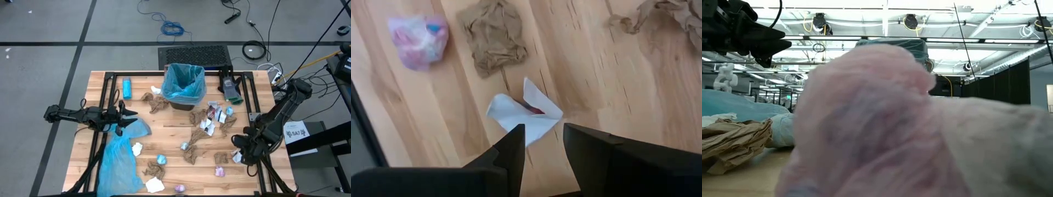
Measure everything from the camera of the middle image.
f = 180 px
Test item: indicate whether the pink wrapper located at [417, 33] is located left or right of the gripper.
left
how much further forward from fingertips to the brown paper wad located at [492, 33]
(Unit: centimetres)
about 9.4 centimeters
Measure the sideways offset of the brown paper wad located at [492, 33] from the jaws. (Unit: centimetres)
4.6 centimeters left
